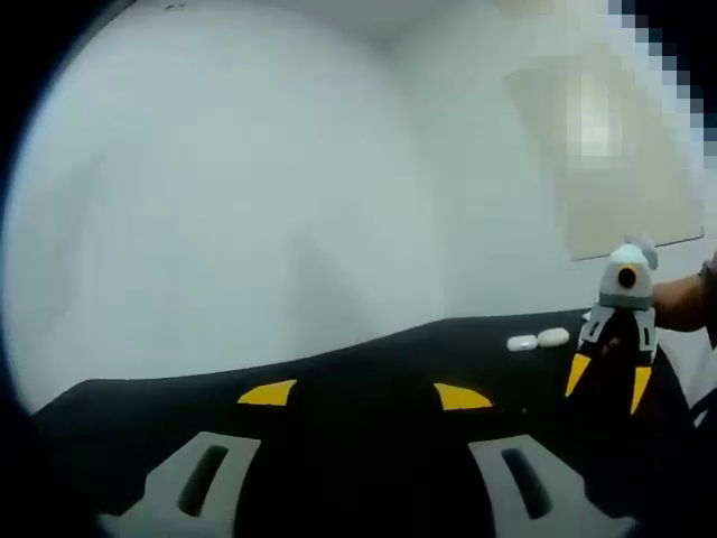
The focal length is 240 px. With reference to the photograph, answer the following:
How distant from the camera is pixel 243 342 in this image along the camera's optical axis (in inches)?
17.99

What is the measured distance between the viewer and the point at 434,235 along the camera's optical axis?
2.896ft

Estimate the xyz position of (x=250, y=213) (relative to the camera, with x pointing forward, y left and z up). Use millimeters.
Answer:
(486, 267, 147)

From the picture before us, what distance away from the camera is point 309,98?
58.9 centimetres

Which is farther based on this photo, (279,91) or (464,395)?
(279,91)

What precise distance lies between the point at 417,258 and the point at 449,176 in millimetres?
354

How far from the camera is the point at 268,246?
1.672 ft

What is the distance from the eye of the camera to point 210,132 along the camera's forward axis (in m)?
0.41

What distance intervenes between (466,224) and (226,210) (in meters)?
0.77

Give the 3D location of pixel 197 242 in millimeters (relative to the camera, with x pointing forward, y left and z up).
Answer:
(409, 361, 75)

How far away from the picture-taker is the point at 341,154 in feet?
2.13

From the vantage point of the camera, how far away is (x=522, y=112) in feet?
1.73

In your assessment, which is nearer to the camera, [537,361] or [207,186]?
[537,361]

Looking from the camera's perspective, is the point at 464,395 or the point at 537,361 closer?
the point at 464,395

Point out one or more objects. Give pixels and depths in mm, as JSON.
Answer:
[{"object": "plain white wall", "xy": [247, 192], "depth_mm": 481}, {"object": "black mat", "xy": [369, 365], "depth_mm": 417}]

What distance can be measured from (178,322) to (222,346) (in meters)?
0.11

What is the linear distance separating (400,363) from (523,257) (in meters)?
0.56

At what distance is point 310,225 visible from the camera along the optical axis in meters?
0.58
